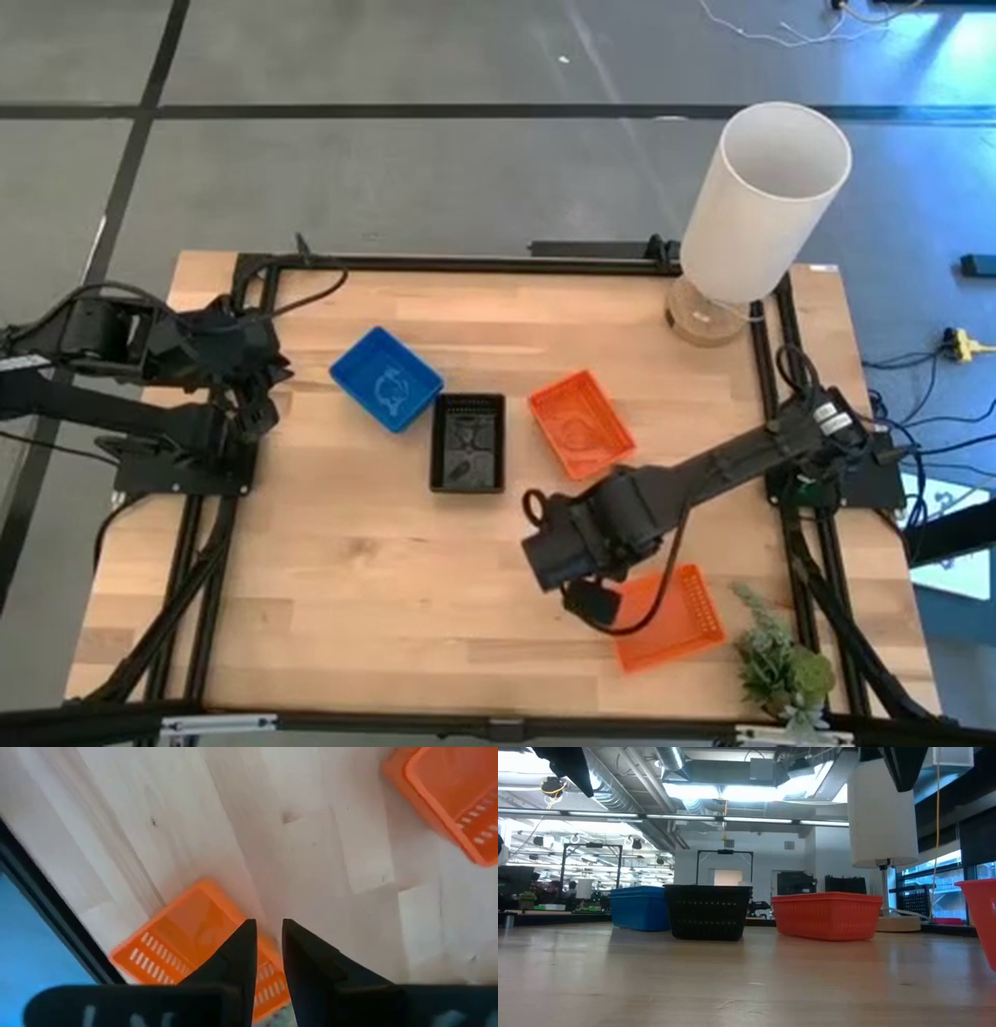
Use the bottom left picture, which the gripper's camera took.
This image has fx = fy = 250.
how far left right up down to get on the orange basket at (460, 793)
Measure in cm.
right by 17.6 cm / up by 5.5 cm

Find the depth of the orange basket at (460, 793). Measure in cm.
~22.0 cm

